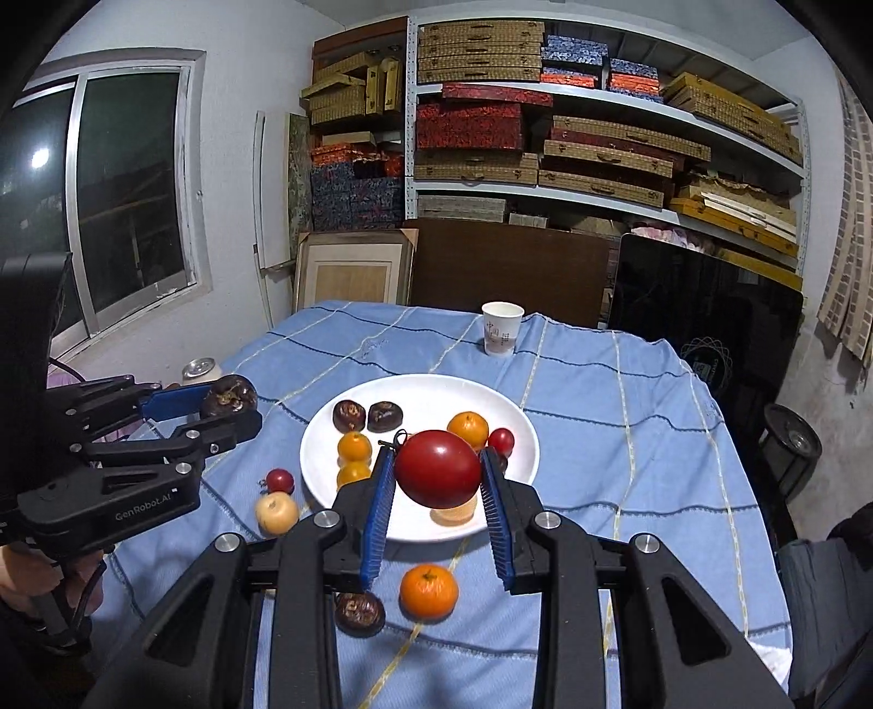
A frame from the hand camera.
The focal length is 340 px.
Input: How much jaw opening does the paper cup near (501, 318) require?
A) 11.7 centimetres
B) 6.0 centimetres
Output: B
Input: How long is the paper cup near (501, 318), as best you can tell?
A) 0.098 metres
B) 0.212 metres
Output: A
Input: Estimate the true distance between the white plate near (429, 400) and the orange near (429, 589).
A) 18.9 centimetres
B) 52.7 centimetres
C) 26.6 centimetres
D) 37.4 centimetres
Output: C
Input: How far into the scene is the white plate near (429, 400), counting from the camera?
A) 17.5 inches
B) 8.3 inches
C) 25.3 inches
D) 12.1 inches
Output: A
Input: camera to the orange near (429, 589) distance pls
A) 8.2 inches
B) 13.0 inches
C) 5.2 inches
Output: A
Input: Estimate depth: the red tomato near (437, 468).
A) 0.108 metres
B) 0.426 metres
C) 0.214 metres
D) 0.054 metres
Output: A
